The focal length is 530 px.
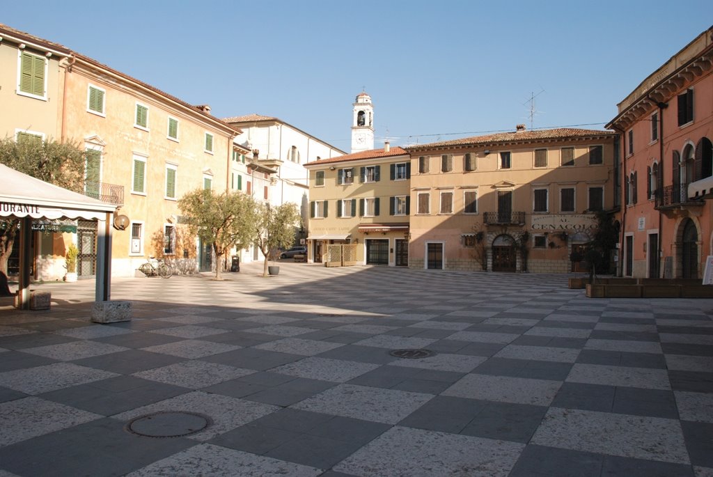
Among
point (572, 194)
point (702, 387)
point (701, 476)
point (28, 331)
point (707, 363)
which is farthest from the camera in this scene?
point (572, 194)

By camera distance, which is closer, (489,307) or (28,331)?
(28,331)

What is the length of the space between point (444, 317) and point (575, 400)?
6.91 m

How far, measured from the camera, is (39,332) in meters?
9.58

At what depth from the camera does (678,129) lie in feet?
79.1

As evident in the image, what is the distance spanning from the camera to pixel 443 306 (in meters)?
15.2

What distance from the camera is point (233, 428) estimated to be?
4.82m

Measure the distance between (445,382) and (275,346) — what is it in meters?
3.33

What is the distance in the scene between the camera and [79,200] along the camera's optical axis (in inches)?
415

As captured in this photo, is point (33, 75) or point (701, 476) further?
point (33, 75)

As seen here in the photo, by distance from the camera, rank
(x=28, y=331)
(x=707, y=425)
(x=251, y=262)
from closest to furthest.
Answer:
(x=707, y=425), (x=28, y=331), (x=251, y=262)

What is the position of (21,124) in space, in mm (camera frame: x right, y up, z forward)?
(-13388, 4542, 21219)

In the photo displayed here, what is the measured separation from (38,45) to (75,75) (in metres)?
2.31

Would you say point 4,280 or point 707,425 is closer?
point 707,425

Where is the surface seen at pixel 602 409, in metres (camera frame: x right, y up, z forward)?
(2.51, -1.75, 5.41)

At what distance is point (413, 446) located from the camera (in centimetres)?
440

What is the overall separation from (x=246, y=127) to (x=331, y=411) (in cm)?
5790

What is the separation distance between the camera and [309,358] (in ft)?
25.7

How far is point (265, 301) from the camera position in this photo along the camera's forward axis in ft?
54.5

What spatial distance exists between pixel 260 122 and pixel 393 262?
24.0 m

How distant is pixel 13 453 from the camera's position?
13.6 ft

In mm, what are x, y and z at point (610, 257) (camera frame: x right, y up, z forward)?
(17368, -1283, 36188)

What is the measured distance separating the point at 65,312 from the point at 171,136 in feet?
65.4
